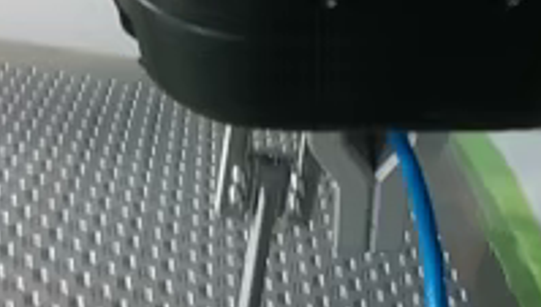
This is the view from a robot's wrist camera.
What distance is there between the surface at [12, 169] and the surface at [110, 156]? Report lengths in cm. It comes to 6.3 cm.
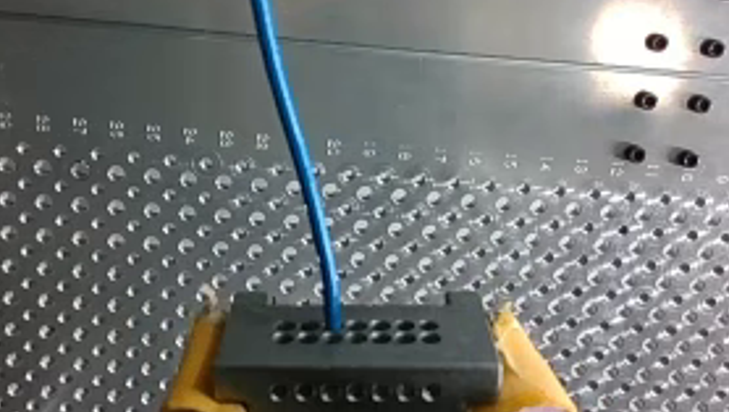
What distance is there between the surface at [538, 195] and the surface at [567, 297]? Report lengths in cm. It comes to 6.7 cm.
